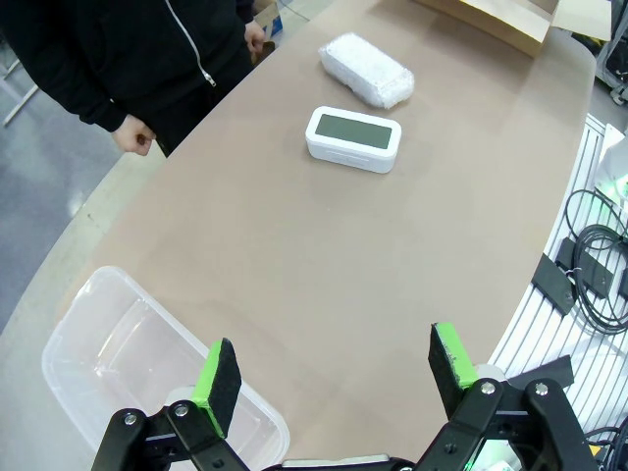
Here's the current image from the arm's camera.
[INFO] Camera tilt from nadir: 19 deg
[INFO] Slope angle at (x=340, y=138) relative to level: 0 deg
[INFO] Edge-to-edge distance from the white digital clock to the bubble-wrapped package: 37 mm
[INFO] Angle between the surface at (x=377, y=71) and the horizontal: 1 deg
